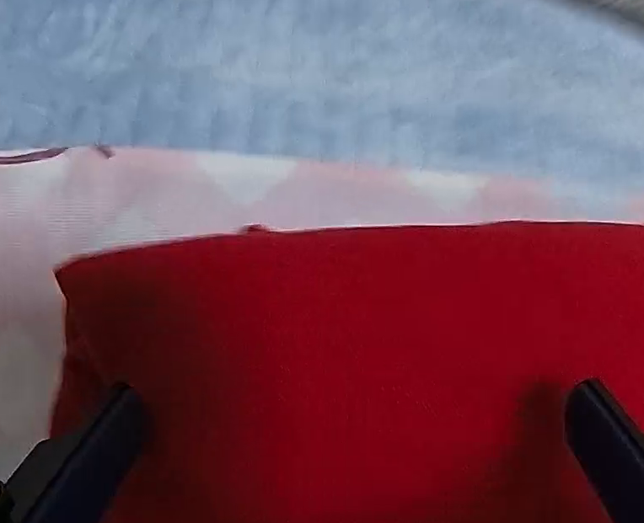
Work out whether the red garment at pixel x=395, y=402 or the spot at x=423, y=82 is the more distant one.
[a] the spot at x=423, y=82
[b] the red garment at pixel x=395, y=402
[a]
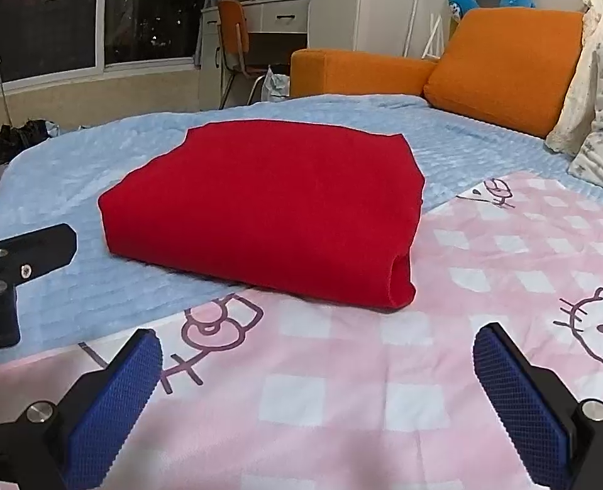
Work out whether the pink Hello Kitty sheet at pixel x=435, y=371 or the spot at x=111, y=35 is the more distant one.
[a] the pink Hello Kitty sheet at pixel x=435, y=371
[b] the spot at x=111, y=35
[b]
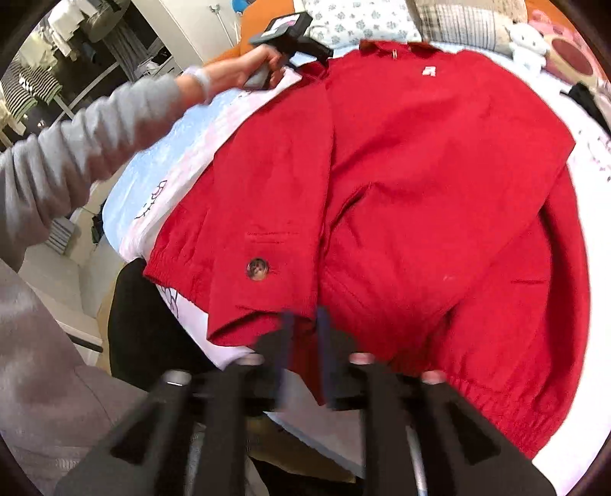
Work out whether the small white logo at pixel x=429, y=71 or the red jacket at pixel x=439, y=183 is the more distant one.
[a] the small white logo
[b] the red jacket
[a]
